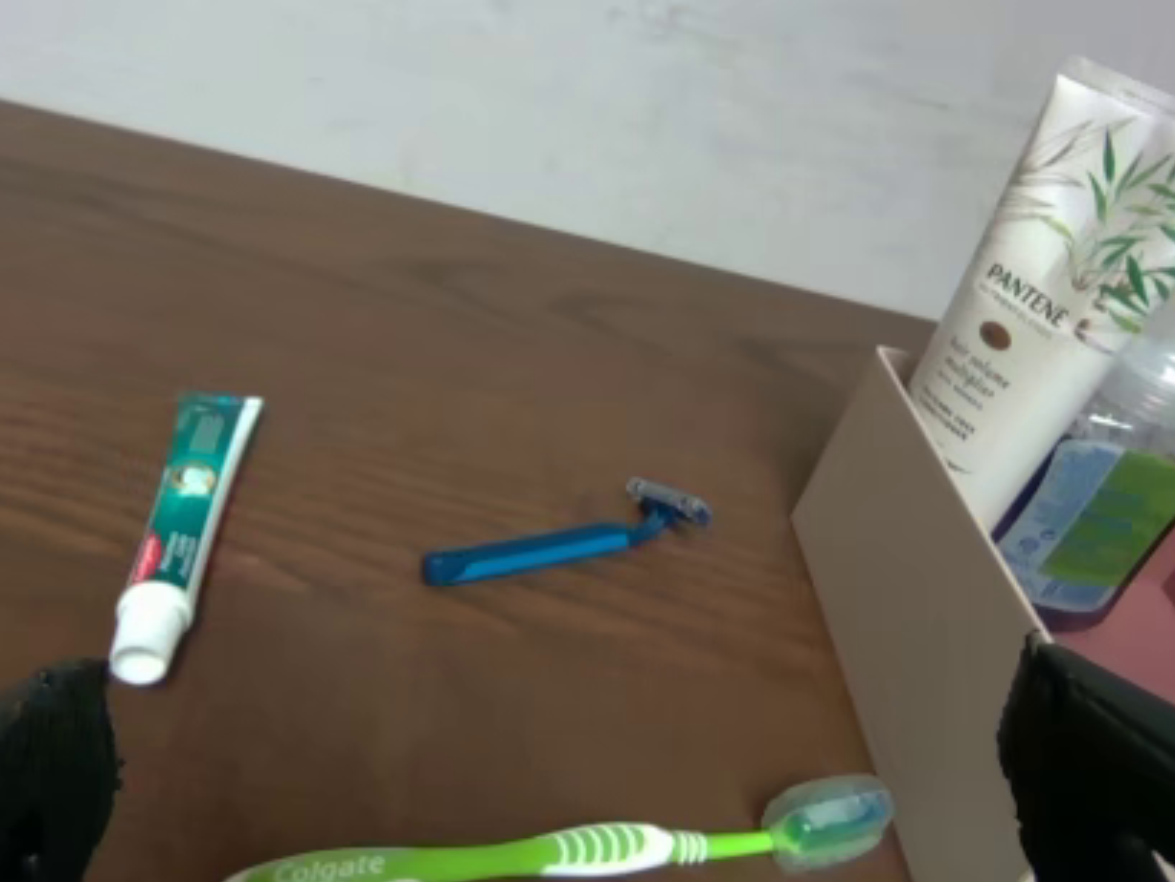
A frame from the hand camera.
> Want the toothpaste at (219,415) closer to the image centre? Push it from which side, right or left?
Left
> If I poke the toothpaste on its left side, will it slide toward the centre of the photo?
Yes
